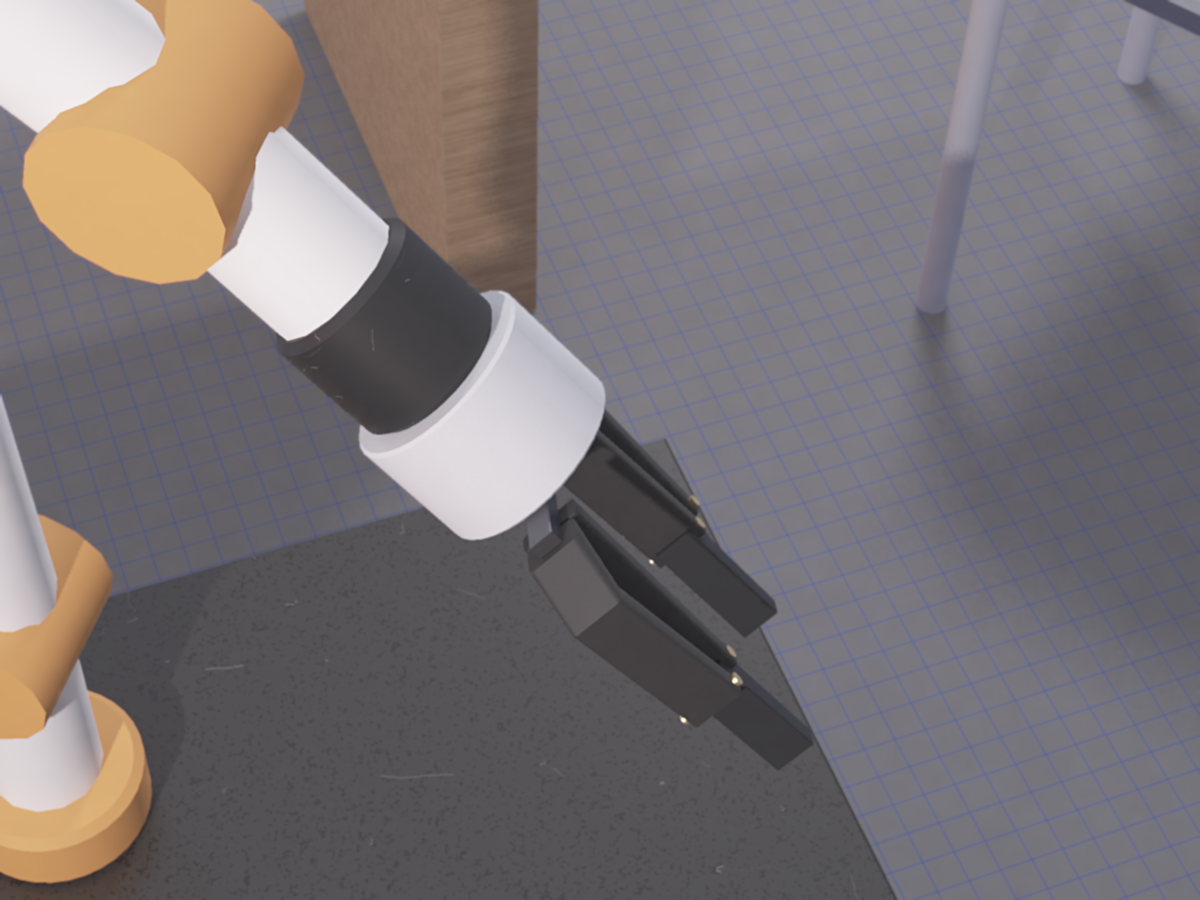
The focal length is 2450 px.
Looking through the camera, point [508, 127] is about 2017 mm away.
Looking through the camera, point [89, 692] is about 1076 mm away.
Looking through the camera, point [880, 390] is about 2164 mm away.
